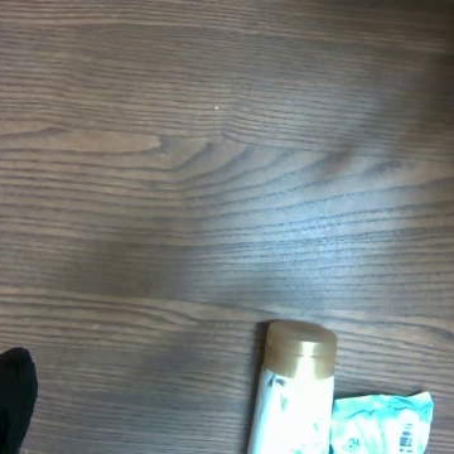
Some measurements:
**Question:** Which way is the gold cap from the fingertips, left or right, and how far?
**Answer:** The lateral offset of the gold cap from the gripper fingertips is 3.6 centimeters right.

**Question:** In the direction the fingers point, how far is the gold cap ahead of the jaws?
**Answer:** Looking down the gripper's axis, the fingertips are behind the gold cap by 13.0 centimeters.

